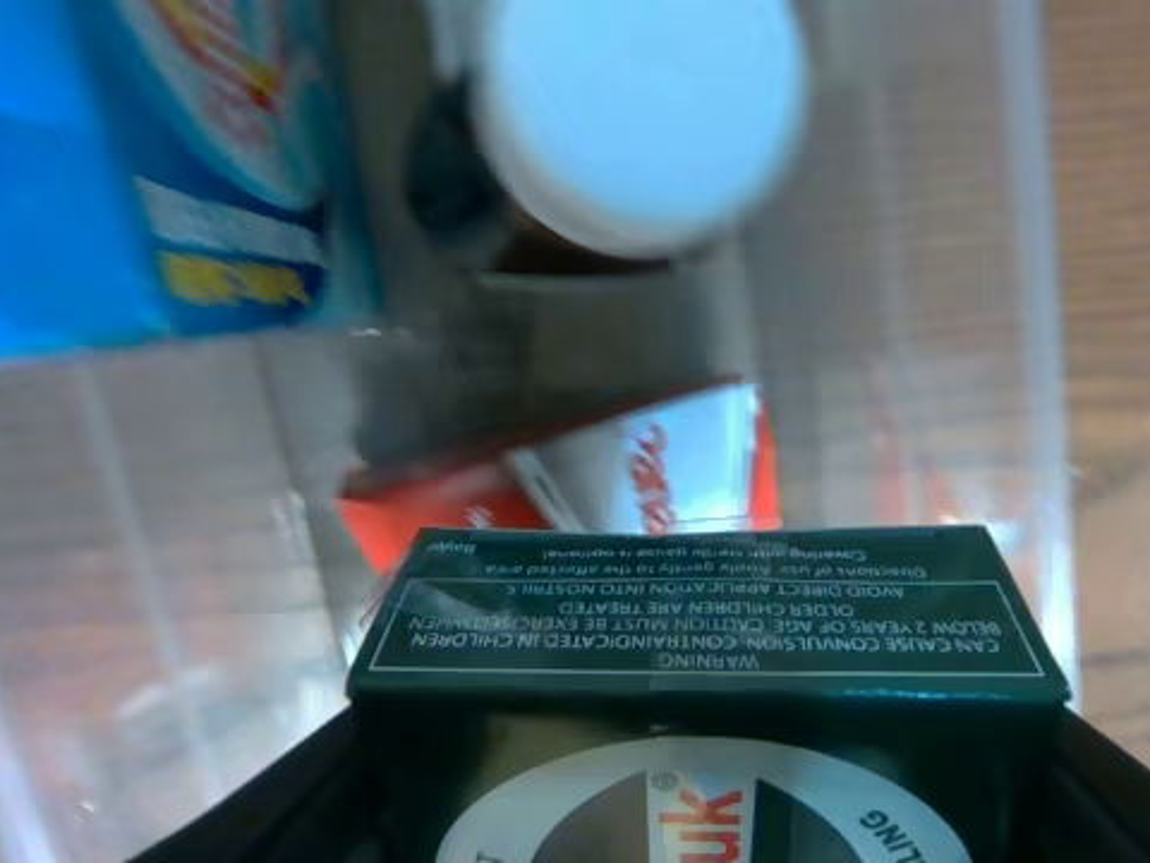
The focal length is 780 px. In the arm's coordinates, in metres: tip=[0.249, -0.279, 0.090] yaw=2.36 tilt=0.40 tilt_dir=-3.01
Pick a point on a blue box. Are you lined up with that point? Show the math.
Blue box: pixel (132, 212)
Where the gripper would land: (664, 708)
Gap right in the image ≈ -0.051 m
Gap up in the image ≈ 0.056 m
Image right, in the arm's axes = (cos(yaw), sin(yaw)) = (cos(2.36), sin(2.36)) = (-0.710, 0.704)
Image up, in the arm's axes = (-sin(yaw), cos(yaw)) = (-0.704, -0.710)
Move = gap right × image right + gap up × image up = -0.051 × (-0.710, 0.704) + 0.056 × (-0.704, -0.710) = (-0.003, -0.076) m
Target = tip + move = (0.249, -0.279) + (-0.003, -0.076) = (0.246, -0.355) m
Distance to move = √((-0.003)² + (-0.076)²) = 0.076 m
Lined up (within 0.02 m)? 0.076 ≥ 0.02, so no
